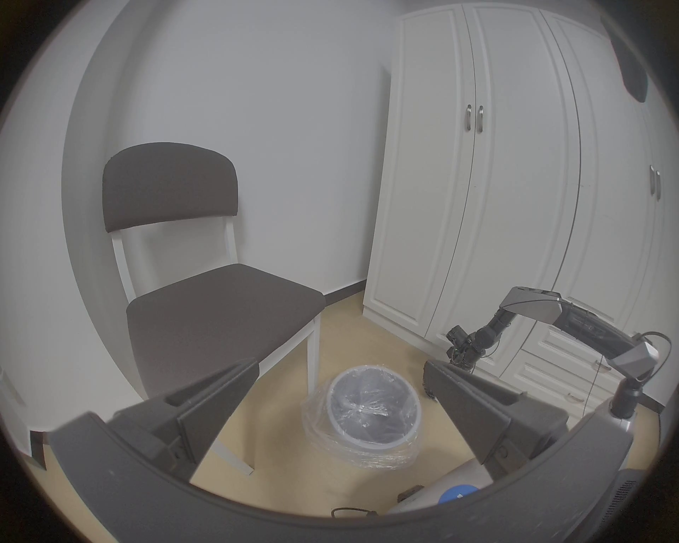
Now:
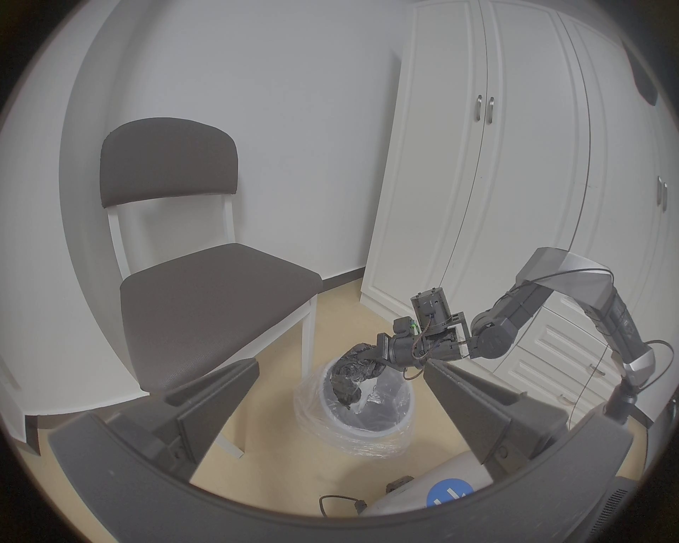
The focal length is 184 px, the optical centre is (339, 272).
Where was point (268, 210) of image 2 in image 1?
[268, 229]
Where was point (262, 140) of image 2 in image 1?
[260, 161]
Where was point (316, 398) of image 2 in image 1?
[324, 413]
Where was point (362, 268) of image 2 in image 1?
[363, 281]
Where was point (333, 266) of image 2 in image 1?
[334, 281]
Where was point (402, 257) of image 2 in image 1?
[403, 269]
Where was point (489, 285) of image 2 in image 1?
[490, 292]
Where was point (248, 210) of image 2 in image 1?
[248, 230]
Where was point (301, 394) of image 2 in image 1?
[309, 410]
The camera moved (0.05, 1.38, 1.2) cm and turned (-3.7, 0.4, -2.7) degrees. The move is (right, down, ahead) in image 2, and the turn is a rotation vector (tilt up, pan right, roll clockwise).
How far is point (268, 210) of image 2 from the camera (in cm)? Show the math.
Same point in image 1: (268, 229)
Lens distortion: small
With the camera's turn undone = (268, 229) rotated by (3.7, -0.4, 2.7) degrees = (268, 213)
Parallax in y = 213 − 210 = 3 px, too small to triangulate
Estimated depth ≈ 70.7 cm
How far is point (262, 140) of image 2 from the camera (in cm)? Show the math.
Same point in image 1: (260, 161)
Lens distortion: too large to triangulate
Estimated depth ≈ 55.8 cm
